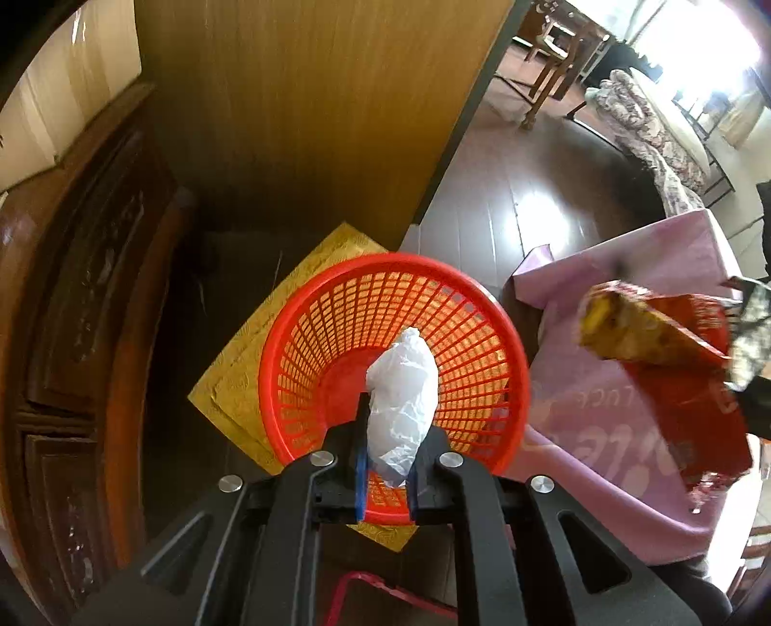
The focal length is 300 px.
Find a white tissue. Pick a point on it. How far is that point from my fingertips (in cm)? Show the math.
Where the fingertips would meet: pixel (386, 405), depth: about 13.1 cm
White tissue: pixel (403, 381), depth: about 10.3 cm
Ahead = object depth - fingertip depth = 10.3 - 13.1 = -2.8 cm
Right of the fingertips: about 0.6 cm
Down from the fingertips: about -1.6 cm
Distance = sqrt(ahead^2 + right^2 + down^2) = sqrt((-2.8)^2 + 0.6^2 + (-1.6)^2) = 3.3 cm
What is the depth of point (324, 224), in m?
0.561
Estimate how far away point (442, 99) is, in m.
0.288
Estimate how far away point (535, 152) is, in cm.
94.4
